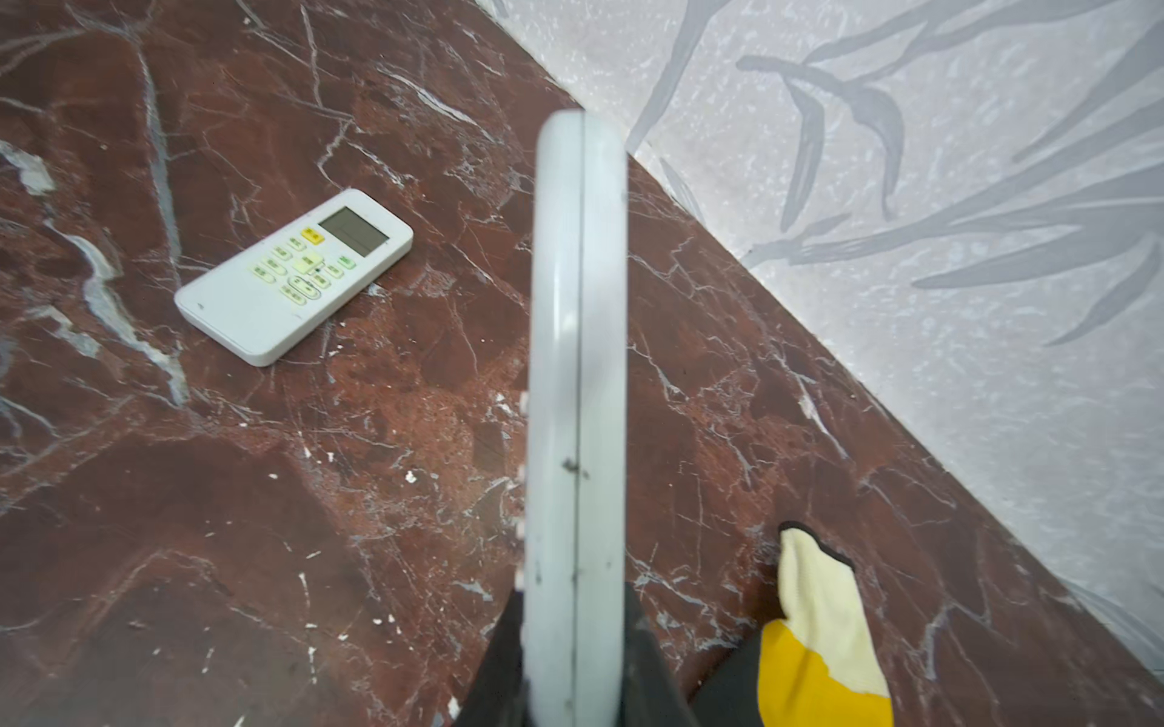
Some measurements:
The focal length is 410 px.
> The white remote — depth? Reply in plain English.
22.8 centimetres or so.
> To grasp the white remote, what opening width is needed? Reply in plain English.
Probably around 6.2 centimetres.
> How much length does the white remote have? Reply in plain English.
My estimate is 13.1 centimetres.
